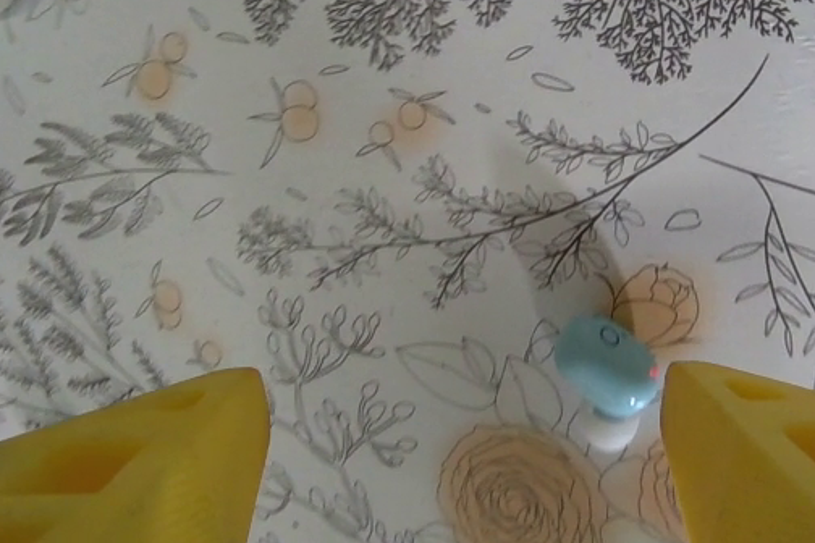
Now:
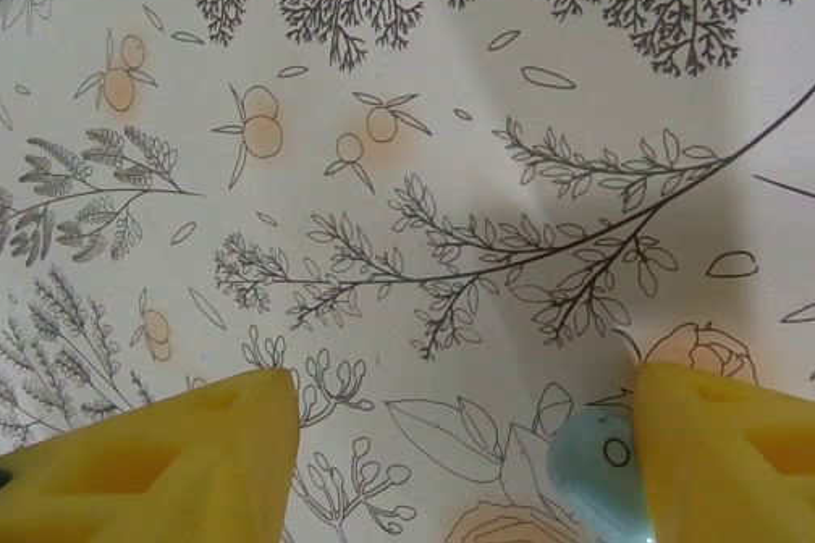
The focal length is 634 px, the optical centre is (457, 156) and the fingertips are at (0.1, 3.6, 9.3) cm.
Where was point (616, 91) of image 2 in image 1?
[604, 93]
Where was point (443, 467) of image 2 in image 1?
[445, 400]
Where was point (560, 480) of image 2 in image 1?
[563, 365]
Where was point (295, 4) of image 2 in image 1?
[341, 15]
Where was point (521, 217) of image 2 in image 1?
[525, 188]
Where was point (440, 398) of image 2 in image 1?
[447, 340]
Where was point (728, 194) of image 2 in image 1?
[681, 169]
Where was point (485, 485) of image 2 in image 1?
[481, 411]
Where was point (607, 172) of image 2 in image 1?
[594, 152]
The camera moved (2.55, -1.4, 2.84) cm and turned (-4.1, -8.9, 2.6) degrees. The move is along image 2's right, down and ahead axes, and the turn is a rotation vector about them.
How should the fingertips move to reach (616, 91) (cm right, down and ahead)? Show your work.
Match in image 1: (604, 93)
Lens distortion: small
Corrected for the turn = (604, 93) rotated by (4.1, 8.9, -2.6) degrees = (710, 33)
Parallax in x = 710 - 616 = 94 px
Pixels from centre = 710 - 457 = 253 px
Depth = (focal length × move right - pixels from centre × move ahead) / parallax = (634 × 2.55 - 253 × 2.84) / 94 = (1616.7 - 718.52) / 94 = 898.18 / 94 = 9.6 cm
Right of the camera = (x - centre x) × depth / focal length = (616 - 457) × 9.6 / 634 = 2.4 cm
Down from the camera = (y - centre y) × depth / focal length = (91 - 156) × 9.6 / 634 = -1.0 cm
Offset = (right, down, depth) - fingertips = (2.4, -1.0, 9.6) - (0.1, 3.6, 9.3) = (2.3, -4.6, 0.3) cm
Would the fingertips close on that exact spot? no
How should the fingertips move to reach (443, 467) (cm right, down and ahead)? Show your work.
Match in image 1: (445, 400)
Lens distortion: small
Corrected for the turn = (445, 400) rotated by (4.1, 8.9, -2.6) degrees = (553, 349)
Parallax in y = 349 - 467 = -118 px
Pixels from centre = 349 - 156 = 193 px
Depth = (focal length × move down - pixels from centre × move ahead) / parallax = (634 × (-1.4) - 193 × 2.84) / (-118) = (-887.6 - 548.12) / (-118) = -1435.72 / (-118) = 12.2 cm
Right of the camera = (x - centre x) × depth / focal length = (443 - 457) × 12.2 / 634 = -0.3 cm
Down from the camera = (y - centre y) × depth / focal length = (467 - 156) × 12.2 / 634 = 6.0 cm
Offset = (right, down, depth) - fingertips = (-0.3, 6.0, 12.2) - (0.1, 3.6, 9.3) = (-0.4, 2.4, 2.9) cm
Would the fingertips close on that exact spot? no
